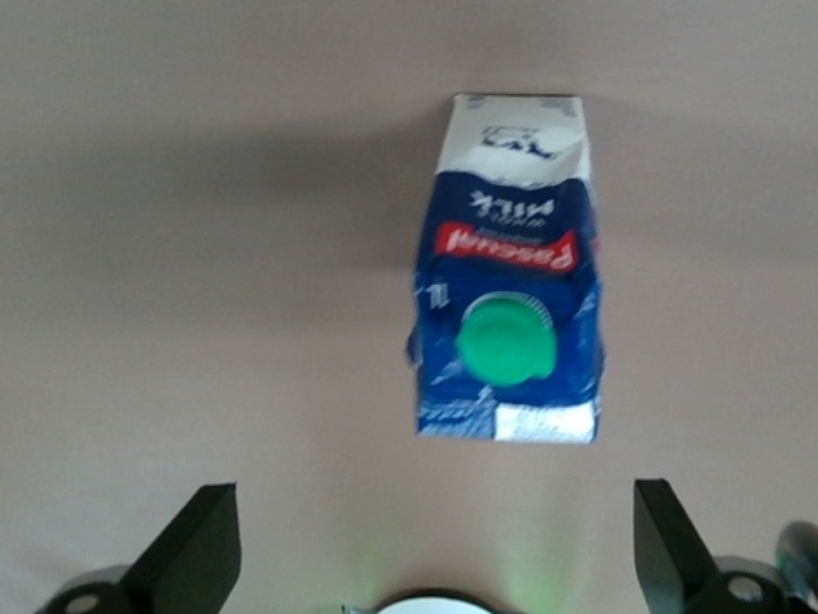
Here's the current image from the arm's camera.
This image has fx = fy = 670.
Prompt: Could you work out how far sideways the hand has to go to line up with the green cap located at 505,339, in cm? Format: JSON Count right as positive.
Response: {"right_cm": 2.0}

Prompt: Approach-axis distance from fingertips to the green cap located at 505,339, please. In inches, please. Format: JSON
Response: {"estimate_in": 3.0}

